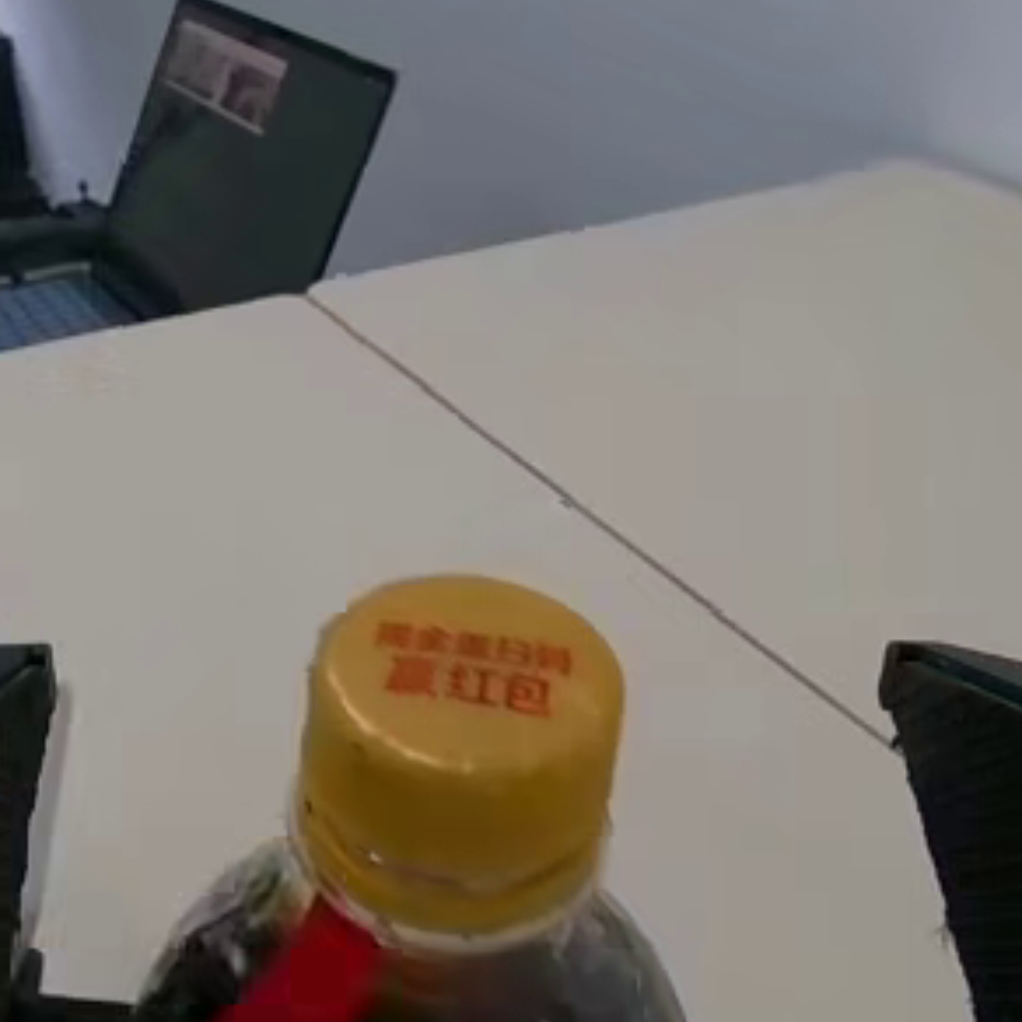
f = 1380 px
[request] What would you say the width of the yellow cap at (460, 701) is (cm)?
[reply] approx. 2.5 cm
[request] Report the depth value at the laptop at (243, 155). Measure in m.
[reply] approx. 0.913 m
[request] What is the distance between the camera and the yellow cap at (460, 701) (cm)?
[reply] approx. 10.7 cm
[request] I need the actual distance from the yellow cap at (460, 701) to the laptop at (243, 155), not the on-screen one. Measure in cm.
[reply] approx. 85.5 cm
